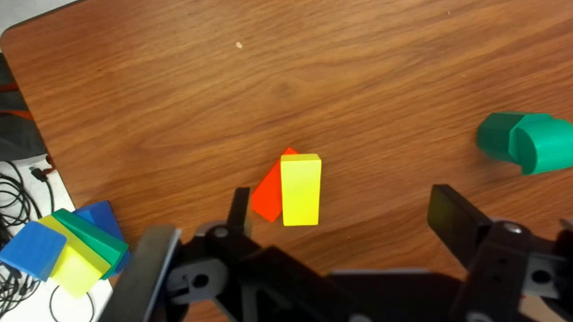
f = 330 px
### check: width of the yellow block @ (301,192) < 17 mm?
No

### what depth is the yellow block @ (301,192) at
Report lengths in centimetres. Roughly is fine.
25 cm

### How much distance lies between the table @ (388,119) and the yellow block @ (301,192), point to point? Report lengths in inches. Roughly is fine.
4 in

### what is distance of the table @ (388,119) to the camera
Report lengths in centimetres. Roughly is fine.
28 cm

